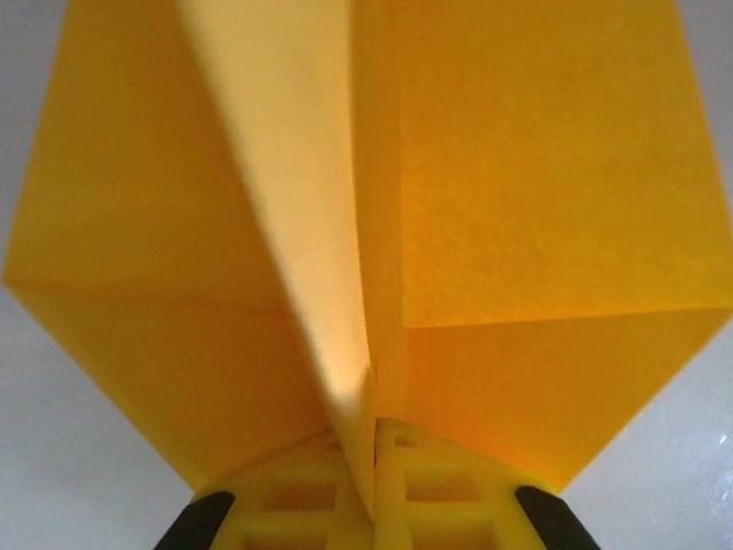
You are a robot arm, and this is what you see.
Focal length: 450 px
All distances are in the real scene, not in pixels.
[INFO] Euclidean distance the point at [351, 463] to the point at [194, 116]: 0.07 m
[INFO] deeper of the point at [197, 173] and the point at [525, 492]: the point at [197, 173]
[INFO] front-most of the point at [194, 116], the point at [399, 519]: the point at [399, 519]
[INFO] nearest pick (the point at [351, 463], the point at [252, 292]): the point at [351, 463]
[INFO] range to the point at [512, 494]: 0.06 m
